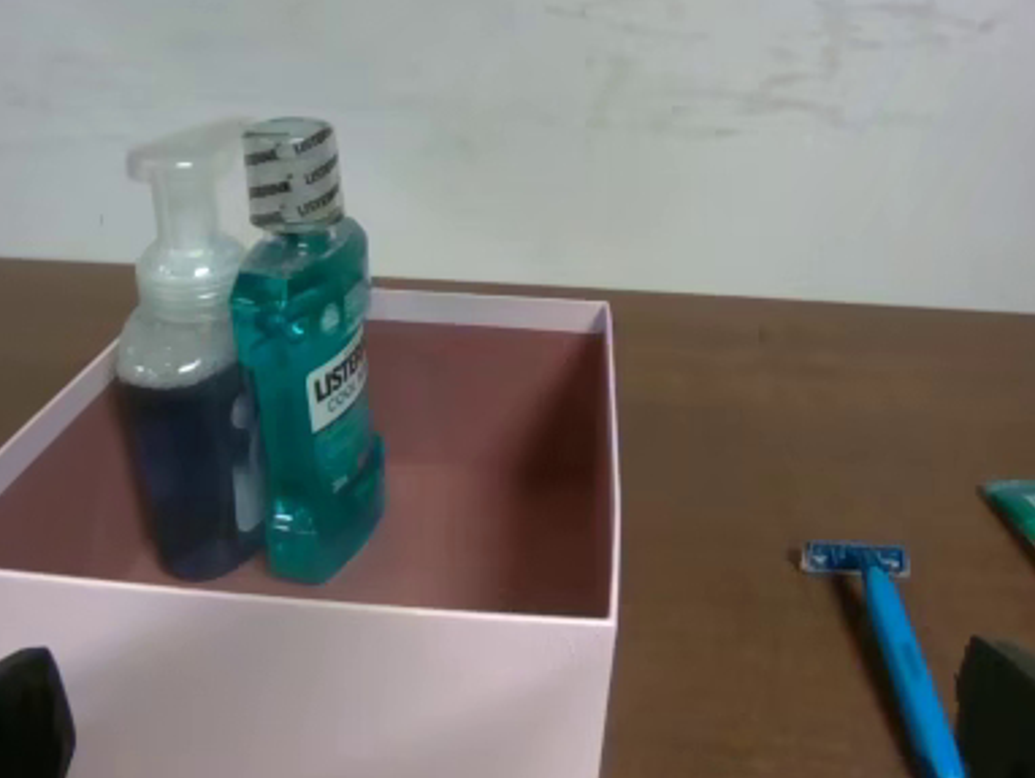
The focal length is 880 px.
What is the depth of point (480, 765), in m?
0.242
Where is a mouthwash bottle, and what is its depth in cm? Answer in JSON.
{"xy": [302, 285], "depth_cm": 30.0}
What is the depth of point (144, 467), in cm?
33.4
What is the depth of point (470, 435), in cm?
41.9
